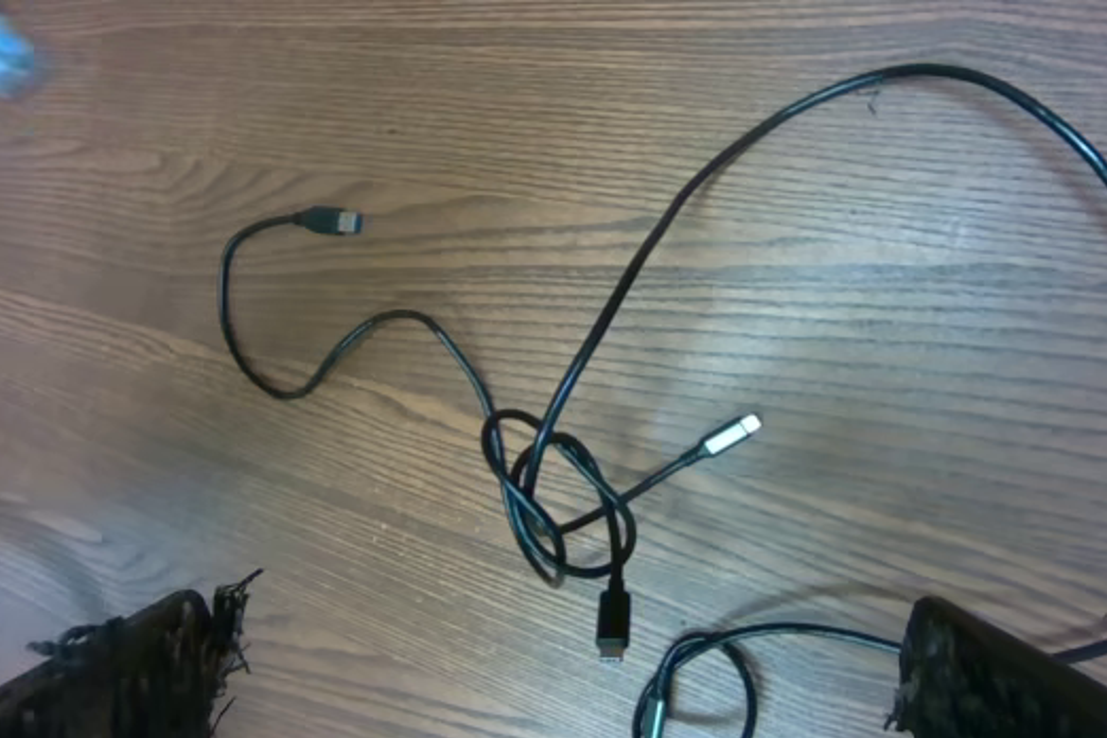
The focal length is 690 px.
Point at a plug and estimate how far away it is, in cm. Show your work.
Position in the image: (616, 605)
Edges: (611, 663), (617, 580)
Span in pixels = √((617 − 611)² + (663 − 580)²) = 83 px
Actual span ≈ 3.1 cm
Depth = focal length × actual span ÷ span in pixels = 690 × 3.1 ÷ 83 = 25.8 cm
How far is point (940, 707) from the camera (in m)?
0.087
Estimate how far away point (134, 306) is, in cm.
49.3
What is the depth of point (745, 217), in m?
0.332
